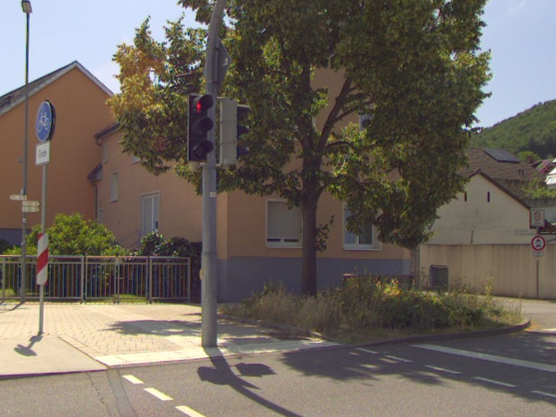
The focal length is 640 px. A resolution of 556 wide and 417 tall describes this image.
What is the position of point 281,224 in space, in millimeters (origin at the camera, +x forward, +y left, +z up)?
(20798, -40, -511)

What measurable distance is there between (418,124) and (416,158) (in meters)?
0.65

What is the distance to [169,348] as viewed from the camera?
8.21 metres

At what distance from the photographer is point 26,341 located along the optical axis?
822 centimetres

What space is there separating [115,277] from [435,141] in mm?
9762

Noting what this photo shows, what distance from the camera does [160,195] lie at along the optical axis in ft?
77.3

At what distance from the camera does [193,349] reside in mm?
8235

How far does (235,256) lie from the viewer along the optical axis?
19.7 metres

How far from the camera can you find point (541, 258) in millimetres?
27117

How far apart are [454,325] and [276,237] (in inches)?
360

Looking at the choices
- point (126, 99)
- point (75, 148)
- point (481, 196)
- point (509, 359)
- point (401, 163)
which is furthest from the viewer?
point (481, 196)

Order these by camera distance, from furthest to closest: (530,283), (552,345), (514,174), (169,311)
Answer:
(514,174)
(530,283)
(169,311)
(552,345)

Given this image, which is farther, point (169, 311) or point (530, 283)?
point (530, 283)

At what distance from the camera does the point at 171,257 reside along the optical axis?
19112 millimetres

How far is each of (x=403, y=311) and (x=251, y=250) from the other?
27.8 ft

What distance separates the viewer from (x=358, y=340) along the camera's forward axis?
9913 mm

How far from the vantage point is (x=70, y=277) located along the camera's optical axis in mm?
18867

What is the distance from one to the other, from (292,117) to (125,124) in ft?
11.6

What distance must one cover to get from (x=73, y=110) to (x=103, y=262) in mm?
12508

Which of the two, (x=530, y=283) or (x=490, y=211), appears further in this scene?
(x=490, y=211)

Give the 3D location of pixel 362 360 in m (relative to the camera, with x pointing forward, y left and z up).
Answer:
(8.39, -1.03, -1.84)

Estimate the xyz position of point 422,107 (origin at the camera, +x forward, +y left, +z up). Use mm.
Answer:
(13649, -2786, 1927)

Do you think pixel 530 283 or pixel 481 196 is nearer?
pixel 530 283
